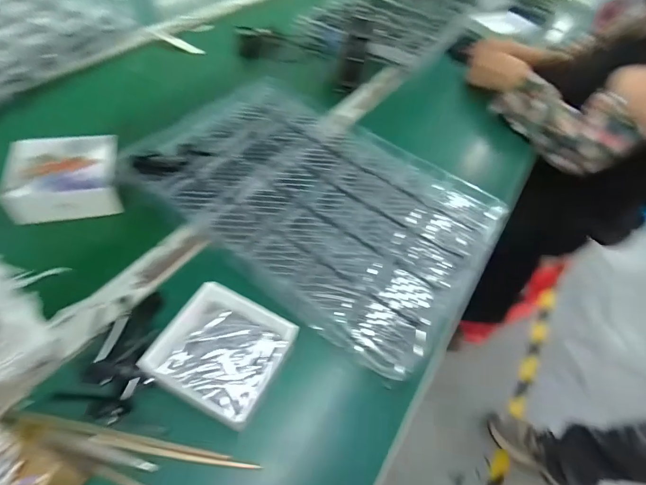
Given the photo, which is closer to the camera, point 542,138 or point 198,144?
point 198,144

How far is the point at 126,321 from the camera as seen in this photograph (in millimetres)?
372

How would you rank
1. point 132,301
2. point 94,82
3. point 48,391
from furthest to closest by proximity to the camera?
1. point 94,82
2. point 132,301
3. point 48,391

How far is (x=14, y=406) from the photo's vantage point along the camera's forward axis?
318 mm

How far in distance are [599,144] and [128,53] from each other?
0.863 metres

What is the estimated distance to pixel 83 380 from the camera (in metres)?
0.335

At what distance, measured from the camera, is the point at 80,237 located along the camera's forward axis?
0.521 m

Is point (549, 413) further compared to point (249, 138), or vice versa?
point (549, 413)

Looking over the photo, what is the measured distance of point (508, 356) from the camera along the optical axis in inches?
44.40

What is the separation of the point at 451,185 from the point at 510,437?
85.8 centimetres

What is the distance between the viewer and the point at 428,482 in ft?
3.322

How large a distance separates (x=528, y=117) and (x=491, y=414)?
2.787 feet

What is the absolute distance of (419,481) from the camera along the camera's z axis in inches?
40.03

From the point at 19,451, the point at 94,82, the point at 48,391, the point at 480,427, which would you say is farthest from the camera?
the point at 480,427

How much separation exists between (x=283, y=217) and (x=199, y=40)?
0.523m

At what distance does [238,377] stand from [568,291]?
1.528 m

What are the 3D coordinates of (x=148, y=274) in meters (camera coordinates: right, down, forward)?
(-0.197, 0.037, 0.411)

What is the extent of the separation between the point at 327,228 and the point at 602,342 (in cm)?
141.2

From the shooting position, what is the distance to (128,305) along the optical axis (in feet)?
1.260

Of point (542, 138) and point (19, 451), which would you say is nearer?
point (19, 451)

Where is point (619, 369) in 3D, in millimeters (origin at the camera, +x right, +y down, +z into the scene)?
(1066, 456, 1303)

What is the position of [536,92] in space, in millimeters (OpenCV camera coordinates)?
(399, -279, 675)

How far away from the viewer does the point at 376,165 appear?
1.805 feet
